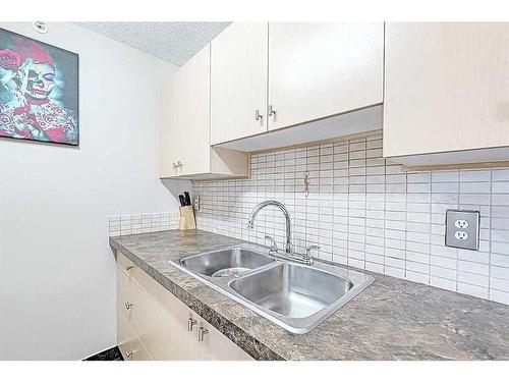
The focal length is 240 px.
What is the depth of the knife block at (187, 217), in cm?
201.0
